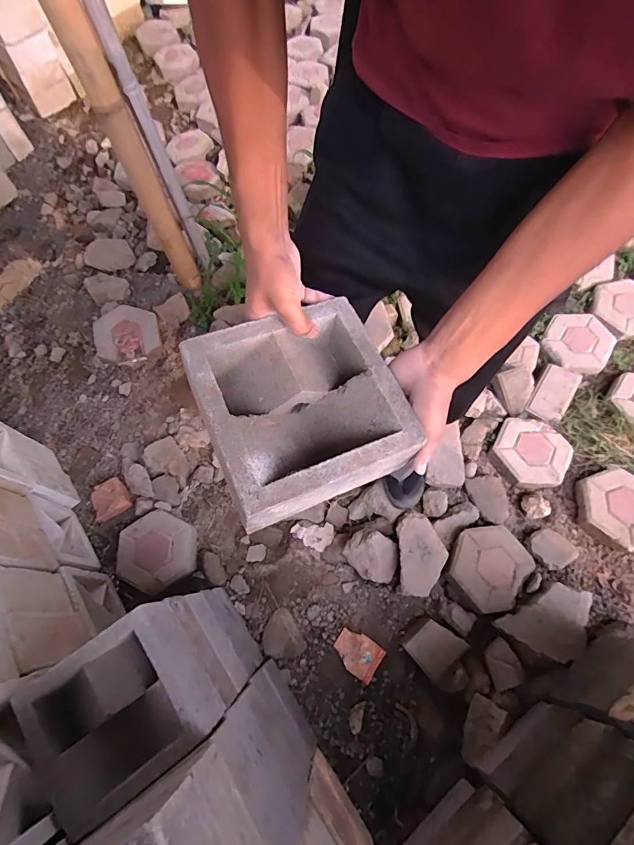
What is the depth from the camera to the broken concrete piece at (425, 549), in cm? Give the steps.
Edge pixels: (418, 512), (424, 598)
Actual span across the view ≈ 21.8 cm
Span in the image = sqrt((424 - 418)^2 + (598 - 512)^2) = 86 px
Focal length ≈ 420 px
Depth = focal length * actual span / span in the image = 420 * 21.8 / 86 = 106.5 cm
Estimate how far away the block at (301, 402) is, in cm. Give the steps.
Edge pixels: (267, 316), (339, 496)
Actual span across the view ≈ 20.9 cm
Span in the image = sqrt((339 - 267)^2 + (496 - 316)^2) = 194 px
Depth = focal length * actual span / span in the image = 420 * 20.9 / 194 = 45.2 cm
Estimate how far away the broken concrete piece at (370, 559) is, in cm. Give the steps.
Edge pixels: (369, 528), (369, 581)
Actual span across the view ≈ 13.7 cm
Span in the image = 581 - 528 = 53 px
Depth = focal length * actual span / span in the image = 420 * 13.7 / 53 = 108.6 cm
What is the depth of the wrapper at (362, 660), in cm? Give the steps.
Edge pixels: (336, 639), (377, 668)
Actual span across the view ≈ 12.3 cm
Span in the image = sqrt((377 - 336)^2 + (668 - 639)^2) = 50 px
Depth = focal length * actual span / span in the image = 420 * 12.3 / 50 = 103.3 cm
